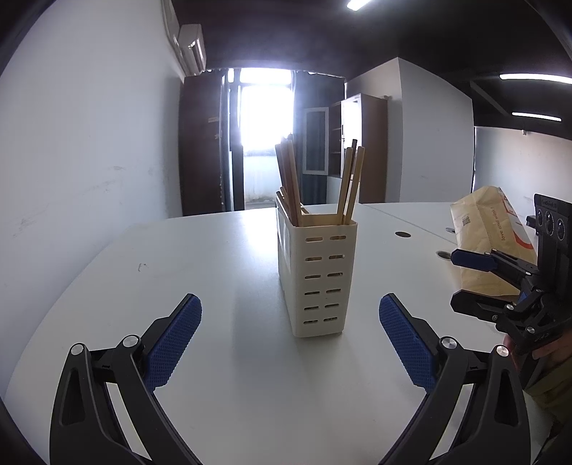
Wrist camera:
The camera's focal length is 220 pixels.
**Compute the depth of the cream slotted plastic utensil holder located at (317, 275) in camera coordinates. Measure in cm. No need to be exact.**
25

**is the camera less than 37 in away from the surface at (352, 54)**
No

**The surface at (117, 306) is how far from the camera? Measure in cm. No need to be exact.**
32

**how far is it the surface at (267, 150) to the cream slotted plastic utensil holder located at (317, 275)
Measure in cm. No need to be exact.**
317

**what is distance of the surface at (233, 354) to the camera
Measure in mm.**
257

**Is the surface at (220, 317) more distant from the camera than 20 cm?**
Yes

